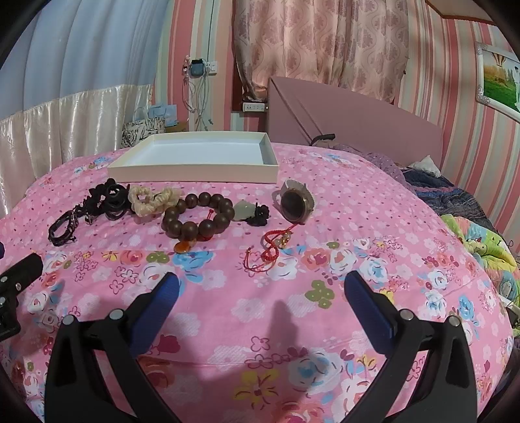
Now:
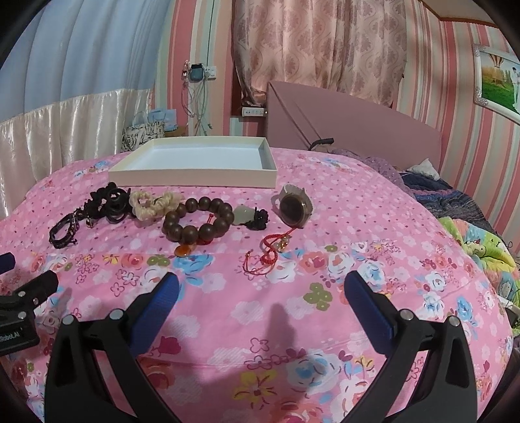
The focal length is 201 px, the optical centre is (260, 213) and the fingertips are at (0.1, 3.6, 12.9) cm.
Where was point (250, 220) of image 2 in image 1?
[251, 216]
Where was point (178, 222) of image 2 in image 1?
[178, 218]
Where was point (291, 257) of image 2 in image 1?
[292, 254]
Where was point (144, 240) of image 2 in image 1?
[143, 236]
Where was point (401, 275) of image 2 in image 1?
[403, 273]
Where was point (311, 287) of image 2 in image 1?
[312, 285]
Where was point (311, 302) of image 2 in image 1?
[312, 300]
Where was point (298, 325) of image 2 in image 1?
[300, 323]
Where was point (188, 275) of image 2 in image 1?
[187, 272]
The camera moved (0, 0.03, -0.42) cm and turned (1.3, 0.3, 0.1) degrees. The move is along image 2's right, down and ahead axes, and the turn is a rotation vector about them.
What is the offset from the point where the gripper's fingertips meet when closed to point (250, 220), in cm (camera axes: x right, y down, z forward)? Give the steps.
Same point in image 1: (251, 216)
Lens distortion: small
Without the rotation = (251, 216) rotated by (-1.3, -0.3, -0.1) degrees = (250, 221)
Shift in y = 221 - 220 = 1 px, too small to triangulate
Depth ≈ 26.7 cm
Right of the camera = (x - centre x) * depth / focal length = (250 - 260) * 26.7 / 201 = -1.3 cm
Down from the camera = (y - centre y) * depth / focal length = (220 - 213) * 26.7 / 201 = 0.9 cm
From the fingertips = (right, down, depth) - fingertips = (-1.3, 0.9, 26.7) - (0.1, 3.6, 12.9) = (-1.4, -2.7, 13.8) cm
Between the fingers? no
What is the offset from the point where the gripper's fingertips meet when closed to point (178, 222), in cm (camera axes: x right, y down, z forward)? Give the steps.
Same point in image 1: (178, 218)
Lens distortion: small
Without the rotation = (178, 218) rotated by (-1.3, -0.3, -0.1) degrees = (177, 223)
Shift in x = 177 - 178 = -1 px, too small to triangulate
Depth ≈ 26.4 cm
Right of the camera ≈ -11.5 cm
Down from the camera ≈ 1.2 cm
From the fingertips = (right, down, depth) - fingertips = (-11.5, 1.2, 26.4) - (0.1, 3.6, 12.9) = (-11.6, -2.4, 13.5) cm
Between the fingers? no
